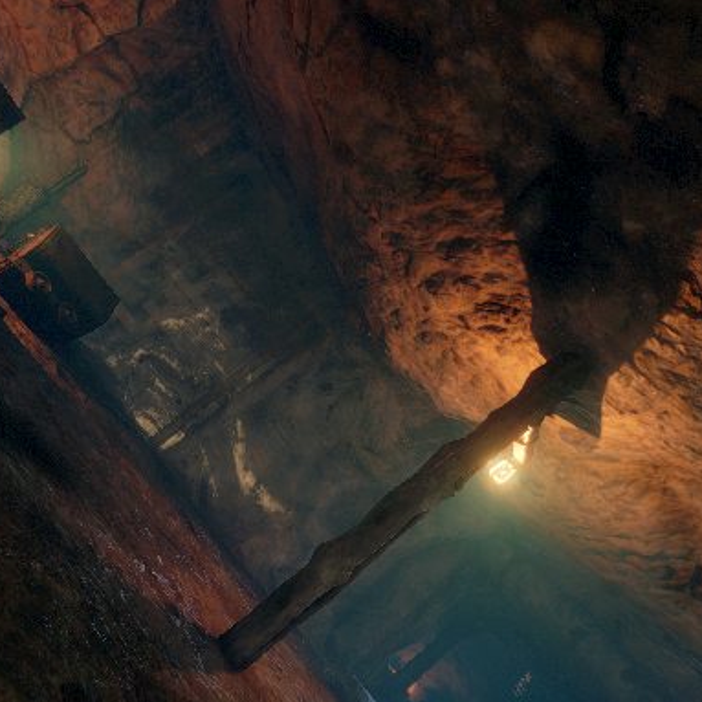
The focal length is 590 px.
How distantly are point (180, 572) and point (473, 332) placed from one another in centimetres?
483

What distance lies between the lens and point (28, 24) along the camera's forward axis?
9.18 metres

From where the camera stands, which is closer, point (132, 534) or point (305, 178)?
point (132, 534)

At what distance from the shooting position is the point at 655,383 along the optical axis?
6060 mm

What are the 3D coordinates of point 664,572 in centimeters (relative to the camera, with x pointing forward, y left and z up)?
(900, -440, -322)

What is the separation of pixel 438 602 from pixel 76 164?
13738mm

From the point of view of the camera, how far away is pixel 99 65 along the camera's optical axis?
10.2 m

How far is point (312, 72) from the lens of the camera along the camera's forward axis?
6622 mm

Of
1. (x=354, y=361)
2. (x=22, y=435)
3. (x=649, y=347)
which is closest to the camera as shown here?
(x=22, y=435)

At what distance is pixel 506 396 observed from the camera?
9229 mm

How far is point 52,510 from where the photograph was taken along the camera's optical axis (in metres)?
3.96

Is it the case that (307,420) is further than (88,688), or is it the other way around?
(307,420)

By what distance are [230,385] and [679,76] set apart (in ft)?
29.0

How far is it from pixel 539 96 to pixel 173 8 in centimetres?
702

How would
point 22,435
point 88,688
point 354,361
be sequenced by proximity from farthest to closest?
point 354,361 > point 22,435 > point 88,688

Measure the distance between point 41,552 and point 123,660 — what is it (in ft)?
2.49

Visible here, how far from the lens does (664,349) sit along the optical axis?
5.66 metres

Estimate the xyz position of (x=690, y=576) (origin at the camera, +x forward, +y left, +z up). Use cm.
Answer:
(886, -466, -320)

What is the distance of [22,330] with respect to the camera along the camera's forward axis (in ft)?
24.3

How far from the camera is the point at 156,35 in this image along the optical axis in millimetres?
9749

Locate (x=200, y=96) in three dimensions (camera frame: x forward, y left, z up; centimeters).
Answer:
(1079, 284, 468)

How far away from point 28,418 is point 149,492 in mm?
2874

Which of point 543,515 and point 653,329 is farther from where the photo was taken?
point 543,515
